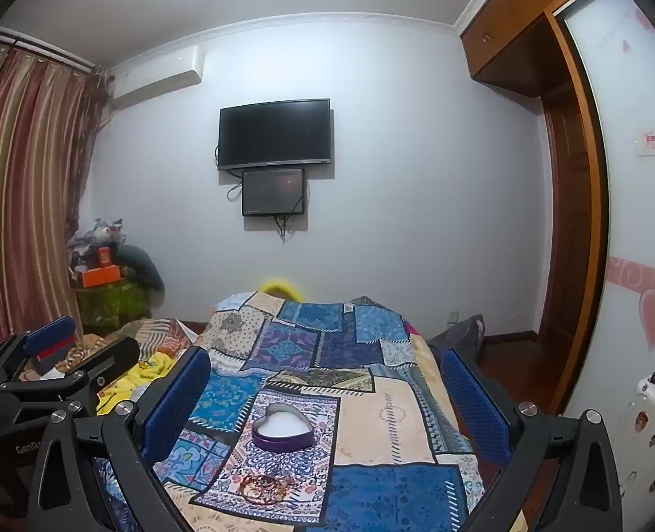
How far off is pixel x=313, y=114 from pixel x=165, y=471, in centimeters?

178 cm

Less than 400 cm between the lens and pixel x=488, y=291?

yep

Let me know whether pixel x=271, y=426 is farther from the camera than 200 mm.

yep

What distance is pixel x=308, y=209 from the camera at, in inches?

67 in

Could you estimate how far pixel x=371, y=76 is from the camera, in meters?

1.54 m

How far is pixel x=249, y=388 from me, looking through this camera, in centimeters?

56 cm

